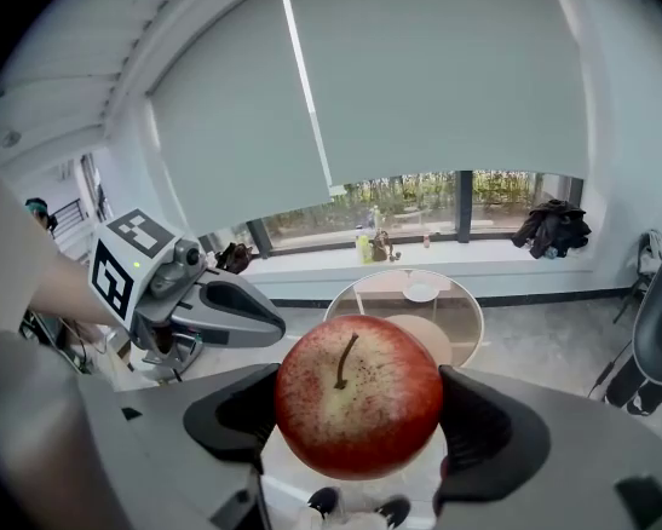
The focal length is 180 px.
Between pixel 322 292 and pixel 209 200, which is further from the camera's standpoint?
pixel 209 200

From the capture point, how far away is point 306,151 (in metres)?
1.193

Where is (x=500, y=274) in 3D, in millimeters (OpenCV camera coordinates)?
(1118, 46, 919)

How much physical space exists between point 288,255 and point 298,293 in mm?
399

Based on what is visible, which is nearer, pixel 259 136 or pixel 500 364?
pixel 500 364

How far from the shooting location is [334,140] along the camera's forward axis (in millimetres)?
1096

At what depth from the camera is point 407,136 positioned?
932 mm

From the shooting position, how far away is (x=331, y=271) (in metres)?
1.383

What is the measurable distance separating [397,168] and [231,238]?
2176 millimetres

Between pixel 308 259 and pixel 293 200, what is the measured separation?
20.14 inches

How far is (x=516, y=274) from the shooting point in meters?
0.871

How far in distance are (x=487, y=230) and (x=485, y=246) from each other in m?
0.180

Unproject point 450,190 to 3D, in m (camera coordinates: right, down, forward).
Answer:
(0.878, -0.573, 1.149)

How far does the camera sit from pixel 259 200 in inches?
60.15

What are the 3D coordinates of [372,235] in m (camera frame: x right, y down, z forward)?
(0.300, -0.221, 1.317)

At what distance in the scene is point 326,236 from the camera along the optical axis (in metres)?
1.751

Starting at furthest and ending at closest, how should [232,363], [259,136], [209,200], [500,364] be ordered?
[209,200], [232,363], [259,136], [500,364]

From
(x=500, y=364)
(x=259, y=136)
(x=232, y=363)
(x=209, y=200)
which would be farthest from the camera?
(x=209, y=200)

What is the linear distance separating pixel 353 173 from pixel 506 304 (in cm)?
150.1

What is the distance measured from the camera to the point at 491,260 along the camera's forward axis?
912mm

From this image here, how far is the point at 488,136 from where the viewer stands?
2.424 ft

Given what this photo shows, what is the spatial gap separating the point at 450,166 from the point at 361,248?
0.792 m

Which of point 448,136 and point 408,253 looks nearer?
point 448,136
